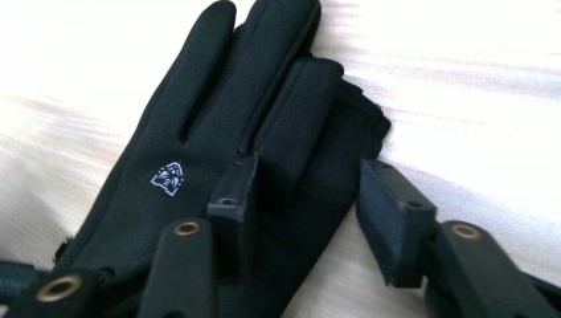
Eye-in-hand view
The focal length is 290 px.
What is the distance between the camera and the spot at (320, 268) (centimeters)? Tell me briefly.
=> Relative to the camera, the spot at (320, 268) sits at a depth of 10.6 centimeters.
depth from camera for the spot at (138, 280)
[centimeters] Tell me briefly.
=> Seen from the camera, the spot at (138, 280) lies at a depth of 6.3 centimeters.
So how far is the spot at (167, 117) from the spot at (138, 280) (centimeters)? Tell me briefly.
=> The estimated distance from the spot at (138, 280) to the spot at (167, 117) is 7.4 centimeters.
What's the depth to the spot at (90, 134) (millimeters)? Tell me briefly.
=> The distance from the camera to the spot at (90, 134) is 176 millimeters.
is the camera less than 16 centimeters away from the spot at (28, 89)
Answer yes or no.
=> No.
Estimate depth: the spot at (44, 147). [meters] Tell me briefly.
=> Relative to the camera, the spot at (44, 147) sits at a depth of 0.187 meters.
